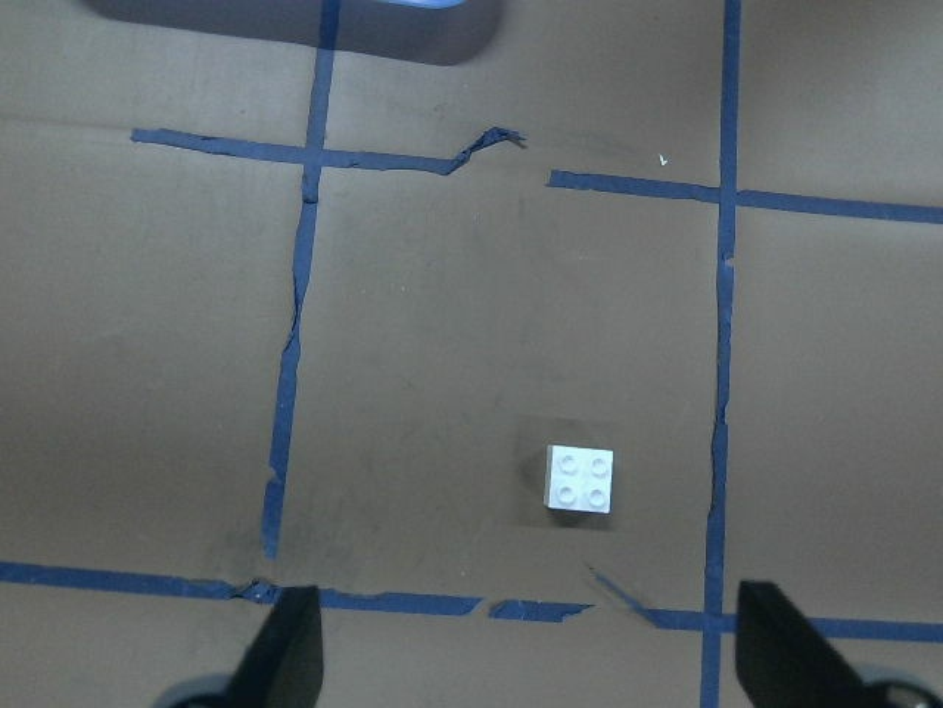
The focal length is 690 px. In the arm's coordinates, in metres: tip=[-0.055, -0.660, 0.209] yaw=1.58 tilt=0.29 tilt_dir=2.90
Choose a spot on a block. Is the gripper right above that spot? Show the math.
Block: pixel (578, 486)
Going straight down, the gripper lands at: (471, 528)
Offset right in the picture ≈ 0.054 m
Offset up in the picture ≈ 0.022 m
Picture right, in the arm's axes = (cos(yaw), sin(yaw)) = (cos(1.58), sin(1.58)) = (-0.009, 1.000)
Picture up, in the arm's axes = (-sin(yaw), cos(yaw)) = (-1.000, -0.009)
Move = offset right × picture right + offset up × picture up = 0.054 × (-0.009, 1.000) + 0.022 × (-1.000, -0.009) = (-0.022, 0.054) m
Target = tip + move = (-0.055, -0.660) + (-0.022, 0.054) = (-0.077, -0.606) m
Length of the move = √((-0.022)² + 0.054²) = 0.058 m
Lined up (within 0.02 m)? 0.058 ≥ 0.02, so no
